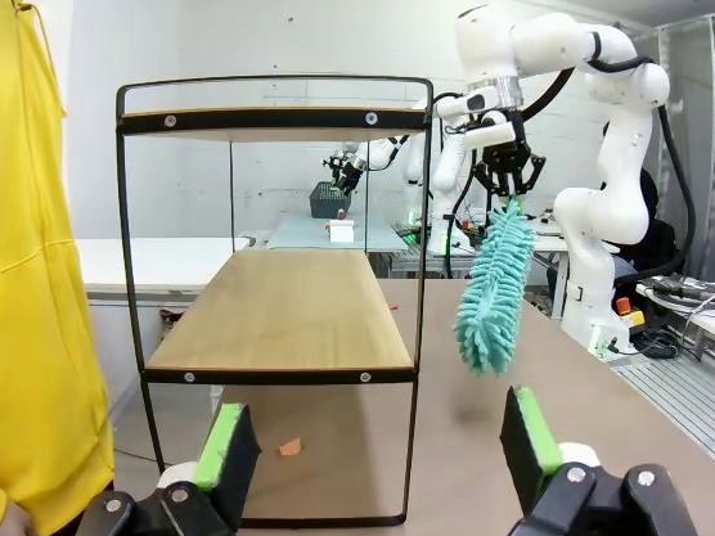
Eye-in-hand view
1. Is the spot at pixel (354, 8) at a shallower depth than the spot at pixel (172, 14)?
No.
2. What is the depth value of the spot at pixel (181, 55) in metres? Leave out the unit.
3.18
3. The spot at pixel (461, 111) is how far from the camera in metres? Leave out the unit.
0.66
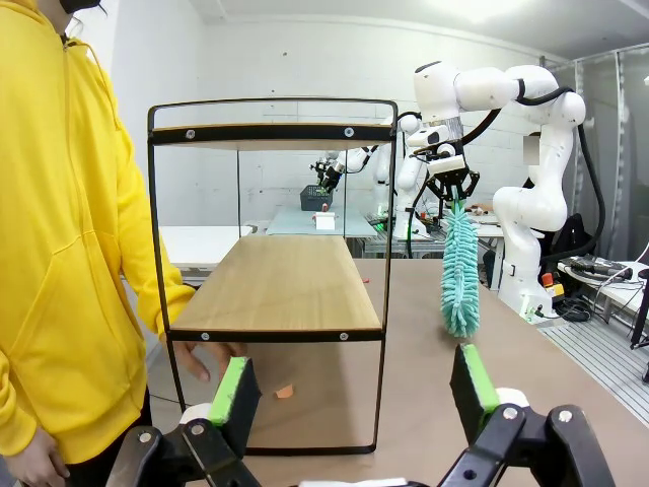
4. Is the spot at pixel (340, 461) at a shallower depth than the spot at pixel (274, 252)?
Yes.
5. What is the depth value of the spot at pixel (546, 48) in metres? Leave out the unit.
3.11
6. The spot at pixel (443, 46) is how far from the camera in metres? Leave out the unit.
3.34
